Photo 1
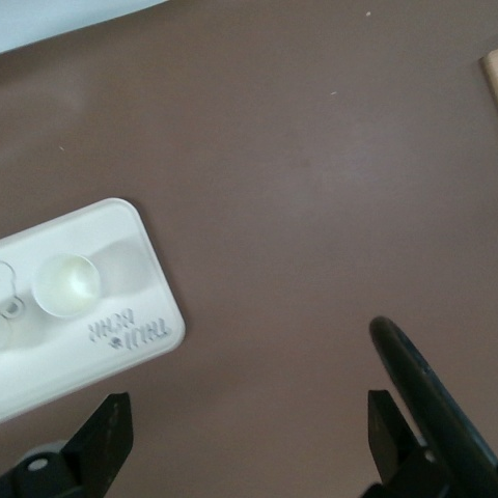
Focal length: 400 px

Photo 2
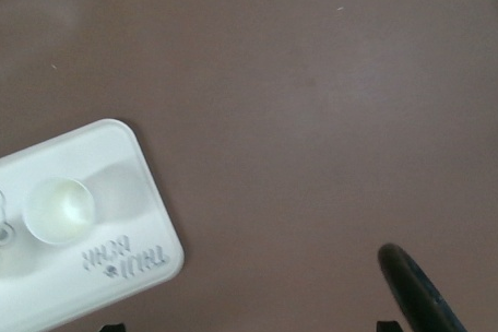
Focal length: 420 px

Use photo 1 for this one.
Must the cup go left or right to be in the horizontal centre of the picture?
Right

